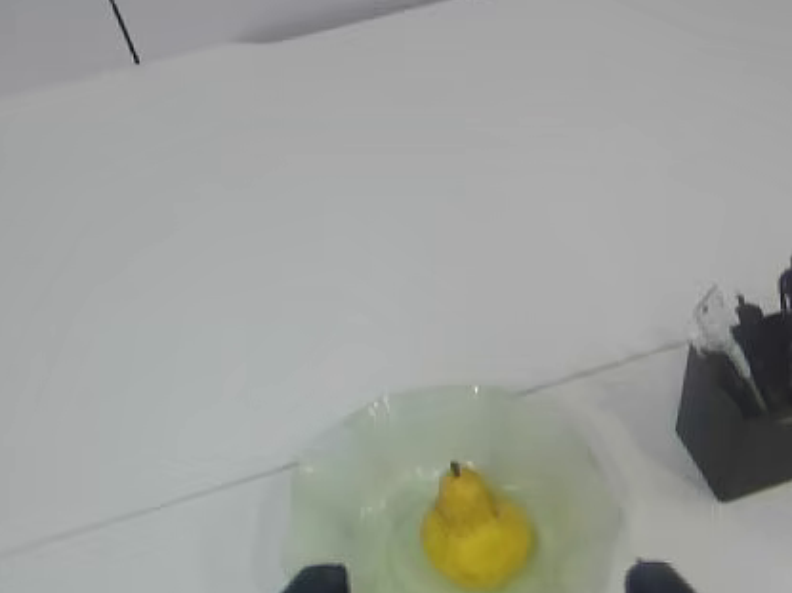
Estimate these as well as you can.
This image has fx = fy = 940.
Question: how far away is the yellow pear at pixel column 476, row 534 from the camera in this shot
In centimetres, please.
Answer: 59.2 cm

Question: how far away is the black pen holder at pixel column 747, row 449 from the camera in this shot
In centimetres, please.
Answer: 61.0 cm

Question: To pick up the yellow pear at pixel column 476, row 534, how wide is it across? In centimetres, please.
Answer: 6.9 cm

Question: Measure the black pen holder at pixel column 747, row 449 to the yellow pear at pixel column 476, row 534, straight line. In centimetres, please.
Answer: 18.4 cm

